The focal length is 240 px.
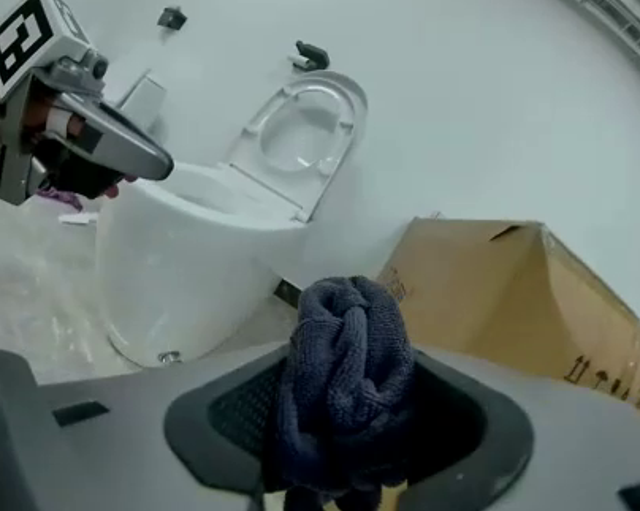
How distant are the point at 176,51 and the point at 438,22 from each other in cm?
150.9

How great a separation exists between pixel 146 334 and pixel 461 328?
56.2 centimetres

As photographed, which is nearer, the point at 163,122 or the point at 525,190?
the point at 525,190

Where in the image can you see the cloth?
(349, 366)

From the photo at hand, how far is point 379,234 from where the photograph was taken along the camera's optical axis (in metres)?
1.004

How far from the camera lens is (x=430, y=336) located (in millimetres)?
312

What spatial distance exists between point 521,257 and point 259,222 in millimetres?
451

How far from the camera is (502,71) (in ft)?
2.391

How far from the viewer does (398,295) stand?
540 millimetres

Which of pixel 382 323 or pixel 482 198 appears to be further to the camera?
pixel 482 198

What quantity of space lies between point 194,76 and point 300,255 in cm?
116.8

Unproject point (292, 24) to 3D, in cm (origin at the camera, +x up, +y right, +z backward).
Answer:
(117.6, -18.2, -90.0)

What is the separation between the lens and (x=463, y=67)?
2.537 feet

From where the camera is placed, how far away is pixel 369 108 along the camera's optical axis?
0.910 meters

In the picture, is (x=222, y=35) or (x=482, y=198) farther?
(x=222, y=35)

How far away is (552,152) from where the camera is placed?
29.33 inches

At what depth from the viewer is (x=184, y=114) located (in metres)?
1.098

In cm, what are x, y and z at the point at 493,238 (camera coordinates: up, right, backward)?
(1.8, 23.3, -27.2)
